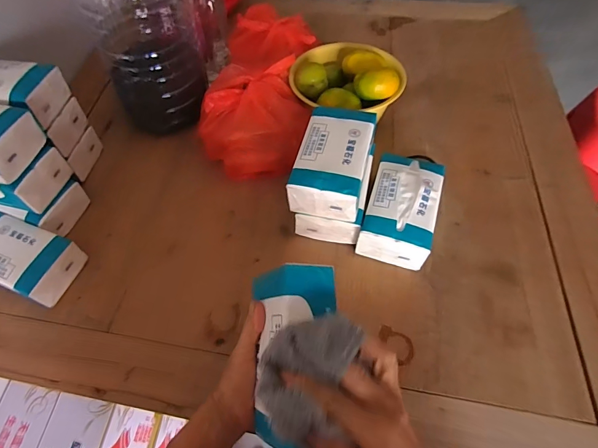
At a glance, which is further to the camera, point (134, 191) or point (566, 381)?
point (134, 191)

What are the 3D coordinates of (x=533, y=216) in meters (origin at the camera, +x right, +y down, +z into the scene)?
(0.335, -0.009, 0.572)

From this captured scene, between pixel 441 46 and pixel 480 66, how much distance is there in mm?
101

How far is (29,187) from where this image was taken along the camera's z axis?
1.511ft

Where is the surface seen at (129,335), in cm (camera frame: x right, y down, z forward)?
(-22.7, 14.9, 45.2)

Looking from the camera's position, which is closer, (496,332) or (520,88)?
(496,332)

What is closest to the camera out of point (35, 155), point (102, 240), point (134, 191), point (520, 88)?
point (35, 155)

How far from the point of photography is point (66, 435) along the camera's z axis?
59.6 cm

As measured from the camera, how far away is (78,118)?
0.567 m

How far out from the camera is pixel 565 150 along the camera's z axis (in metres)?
0.643

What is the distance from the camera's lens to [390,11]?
36.15 inches

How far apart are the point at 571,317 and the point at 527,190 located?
0.201 m

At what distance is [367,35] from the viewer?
0.850m

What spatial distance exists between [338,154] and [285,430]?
336 millimetres

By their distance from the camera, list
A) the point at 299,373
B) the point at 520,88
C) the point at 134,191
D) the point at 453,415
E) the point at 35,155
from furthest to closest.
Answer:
1. the point at 520,88
2. the point at 134,191
3. the point at 35,155
4. the point at 453,415
5. the point at 299,373

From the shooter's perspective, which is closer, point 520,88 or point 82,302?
point 82,302

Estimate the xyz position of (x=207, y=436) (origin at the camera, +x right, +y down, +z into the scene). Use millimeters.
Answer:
(-89, 204, 330)

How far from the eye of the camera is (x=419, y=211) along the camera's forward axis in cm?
50.3

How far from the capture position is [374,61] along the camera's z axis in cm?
63.2

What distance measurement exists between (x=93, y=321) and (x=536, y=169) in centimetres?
71.0

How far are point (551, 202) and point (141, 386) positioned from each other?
2.107ft

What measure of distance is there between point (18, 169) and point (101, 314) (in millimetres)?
220

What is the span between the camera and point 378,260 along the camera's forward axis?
52.7 cm
